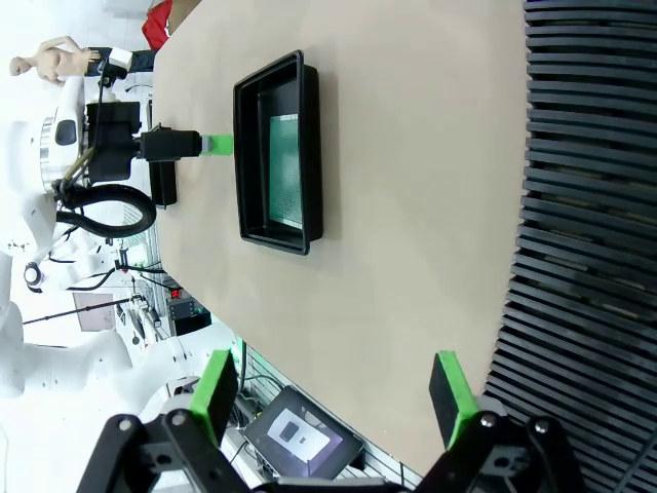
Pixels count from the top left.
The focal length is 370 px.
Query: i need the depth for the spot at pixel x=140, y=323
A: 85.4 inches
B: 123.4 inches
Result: A
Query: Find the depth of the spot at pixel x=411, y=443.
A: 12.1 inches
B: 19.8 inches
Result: A
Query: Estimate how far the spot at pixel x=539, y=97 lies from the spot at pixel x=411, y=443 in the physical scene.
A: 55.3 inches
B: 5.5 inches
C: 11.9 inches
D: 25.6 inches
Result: C
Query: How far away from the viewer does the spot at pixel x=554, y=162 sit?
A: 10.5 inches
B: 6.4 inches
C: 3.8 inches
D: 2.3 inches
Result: B
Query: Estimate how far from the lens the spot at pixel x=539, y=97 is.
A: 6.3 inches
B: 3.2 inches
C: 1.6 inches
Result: A
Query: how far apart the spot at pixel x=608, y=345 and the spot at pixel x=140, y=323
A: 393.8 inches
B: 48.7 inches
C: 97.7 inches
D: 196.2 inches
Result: C
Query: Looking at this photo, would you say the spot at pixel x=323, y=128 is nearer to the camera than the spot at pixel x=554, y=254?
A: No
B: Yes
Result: A
